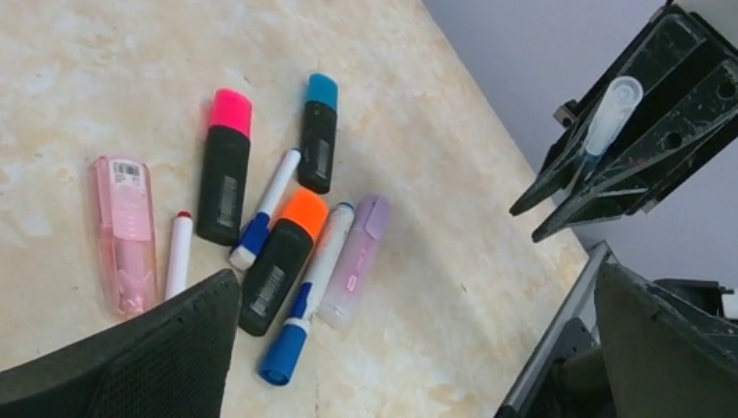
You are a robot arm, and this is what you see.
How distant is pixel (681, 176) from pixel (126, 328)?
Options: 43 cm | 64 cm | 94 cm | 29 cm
29 cm
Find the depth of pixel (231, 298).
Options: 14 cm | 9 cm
14 cm
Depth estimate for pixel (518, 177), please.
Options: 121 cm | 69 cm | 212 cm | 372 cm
69 cm
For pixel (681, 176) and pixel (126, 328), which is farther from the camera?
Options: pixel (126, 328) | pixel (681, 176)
pixel (681, 176)
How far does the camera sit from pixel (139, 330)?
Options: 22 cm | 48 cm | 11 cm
11 cm
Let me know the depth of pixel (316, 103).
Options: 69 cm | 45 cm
45 cm
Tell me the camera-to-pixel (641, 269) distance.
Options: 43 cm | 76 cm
76 cm
